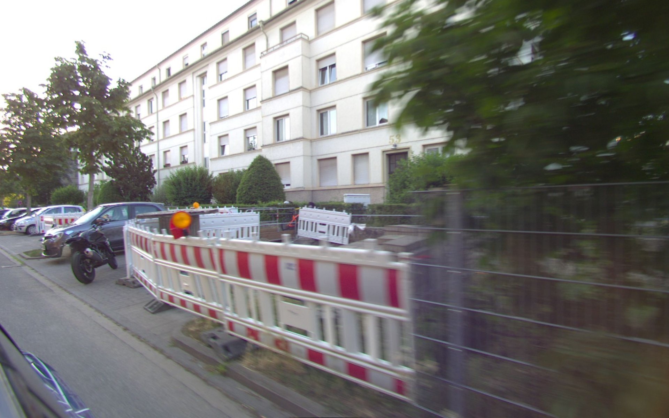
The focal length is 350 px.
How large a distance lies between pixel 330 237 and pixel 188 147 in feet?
85.1

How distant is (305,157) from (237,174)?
194 inches

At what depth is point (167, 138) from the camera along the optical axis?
35.4 m

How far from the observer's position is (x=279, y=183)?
1785cm

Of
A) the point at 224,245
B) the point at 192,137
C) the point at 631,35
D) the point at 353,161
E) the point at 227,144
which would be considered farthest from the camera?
the point at 192,137

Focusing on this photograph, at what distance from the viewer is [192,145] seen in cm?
3195

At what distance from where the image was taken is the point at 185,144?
32.9 m

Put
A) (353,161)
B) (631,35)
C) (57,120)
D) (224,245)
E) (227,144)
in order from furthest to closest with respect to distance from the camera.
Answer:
1. (227,144)
2. (353,161)
3. (57,120)
4. (224,245)
5. (631,35)

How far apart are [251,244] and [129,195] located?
93.2ft

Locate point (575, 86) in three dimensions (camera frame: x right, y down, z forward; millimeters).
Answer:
(1063, -510, 1500)

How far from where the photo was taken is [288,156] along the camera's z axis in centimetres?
2221

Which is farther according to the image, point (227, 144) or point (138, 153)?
point (138, 153)

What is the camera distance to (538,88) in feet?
4.93

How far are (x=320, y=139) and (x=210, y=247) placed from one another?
1285 centimetres

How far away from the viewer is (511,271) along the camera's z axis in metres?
7.16

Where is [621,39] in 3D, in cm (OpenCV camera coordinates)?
(115, -65, 137)

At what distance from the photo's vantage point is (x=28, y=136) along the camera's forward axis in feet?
66.1

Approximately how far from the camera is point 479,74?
5.43 feet

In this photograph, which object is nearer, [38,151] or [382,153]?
[382,153]

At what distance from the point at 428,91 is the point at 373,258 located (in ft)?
20.6

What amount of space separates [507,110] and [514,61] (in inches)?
18.8

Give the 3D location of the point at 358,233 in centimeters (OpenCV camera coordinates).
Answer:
(89, 77, 1055)
